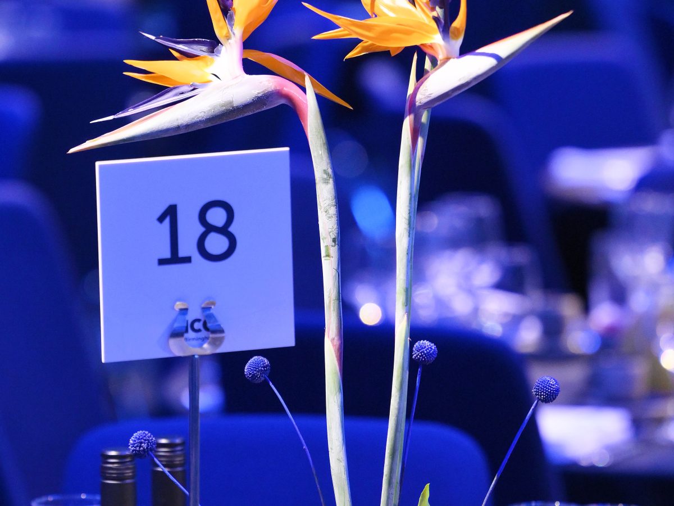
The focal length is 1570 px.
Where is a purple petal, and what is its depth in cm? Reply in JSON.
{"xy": [159, 100], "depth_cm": 111.7}
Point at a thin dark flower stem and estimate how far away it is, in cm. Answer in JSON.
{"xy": [409, 428], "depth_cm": 120.1}
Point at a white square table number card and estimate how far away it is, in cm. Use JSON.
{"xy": [195, 253], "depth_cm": 122.4}
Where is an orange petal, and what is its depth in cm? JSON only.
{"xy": [290, 72], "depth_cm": 118.4}
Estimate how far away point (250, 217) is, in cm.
123.3
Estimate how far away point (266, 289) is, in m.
1.235
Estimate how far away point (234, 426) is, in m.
1.598
